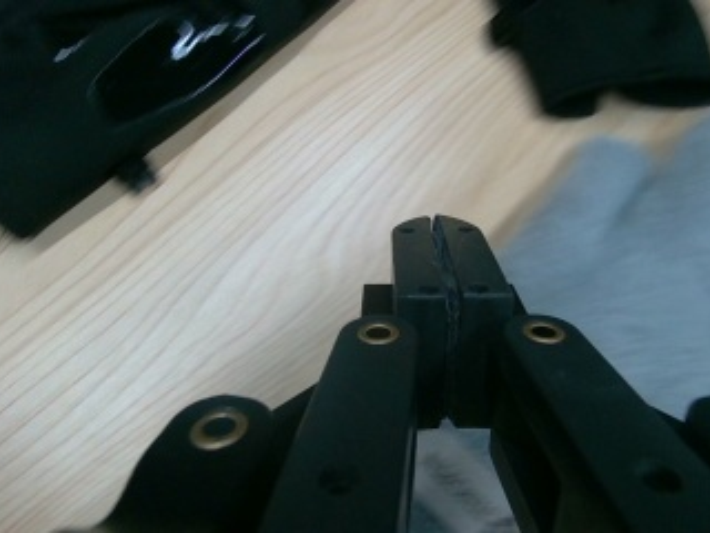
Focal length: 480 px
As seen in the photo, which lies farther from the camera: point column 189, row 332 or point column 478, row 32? point column 478, row 32
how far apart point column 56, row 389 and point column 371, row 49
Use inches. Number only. 6.5
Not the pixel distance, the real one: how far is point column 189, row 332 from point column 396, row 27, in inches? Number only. 5.9
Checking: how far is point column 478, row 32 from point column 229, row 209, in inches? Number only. 5.1
